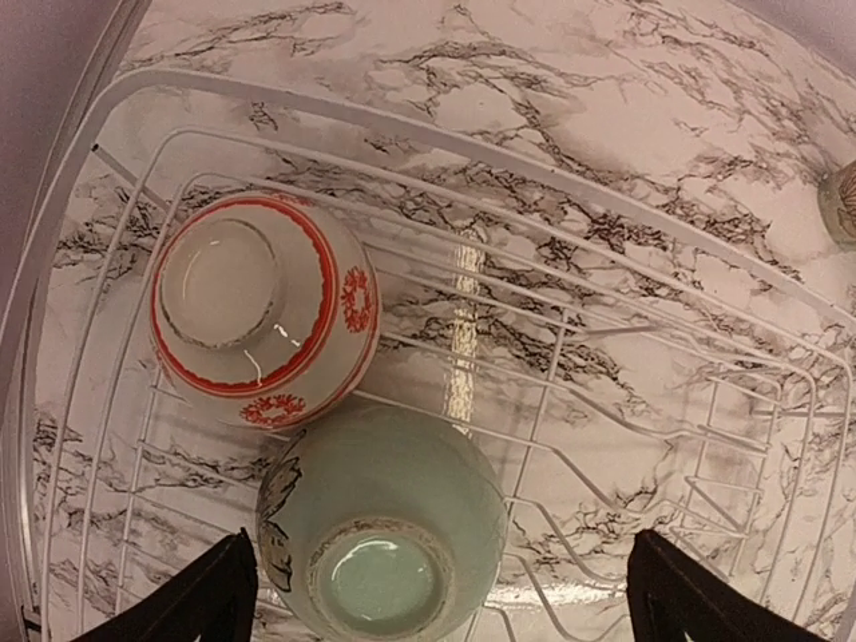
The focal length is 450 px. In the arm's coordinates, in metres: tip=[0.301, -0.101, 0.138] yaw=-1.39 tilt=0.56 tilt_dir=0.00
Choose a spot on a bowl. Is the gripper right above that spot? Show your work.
Bowl: pixel (265, 297)
Going straight down, the gripper lands at: (422, 499)
Gap right in the image ≈ -0.054 m
Gap up in the image ≈ 0.071 m
Image right, in the arm's axes = (cos(yaw), sin(yaw)) = (cos(-1.39), sin(-1.39)) = (0.180, -0.984)
Image up, in the arm's axes = (-sin(yaw), cos(yaw)) = (0.984, 0.180)
Move = gap right * image right + gap up * image up = -0.054 * (0.180, -0.984) + 0.071 * (0.984, 0.180) = (0.060, 0.066) m
Target = tip + move = (0.301, -0.101) + (0.060, 0.066) = (0.361, -0.035) m
Distance to move = sqrt(0.060^2 + 0.066^2) = 0.089 m
Lined up (within 0.02 m)? 0.089 >= 0.02, so no
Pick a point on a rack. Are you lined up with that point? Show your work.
Rack: pixel (506, 335)
Going straight down, the gripper lands at: (422, 499)
Gap right in the image ≈ 0.052 m
Gap up in the image ≈ 0.068 m
Image right, in the arm's axes = (cos(yaw), sin(yaw)) = (cos(-1.39), sin(-1.39)) = (0.180, -0.984)
Image up, in the arm's axes = (-sin(yaw), cos(yaw)) = (0.984, 0.180)
Move = gap right * image right + gap up * image up = 0.052 * (0.180, -0.984) + 0.068 * (0.984, 0.180) = (0.076, -0.039) m
Target = tip + move = (0.301, -0.101) + (0.076, -0.039) = (0.377, -0.140) m
Distance to move = sqrt(0.076^2 + (-0.039)^2) = 0.085 m
Lined up (within 0.02 m)? 0.085 >= 0.02, so no
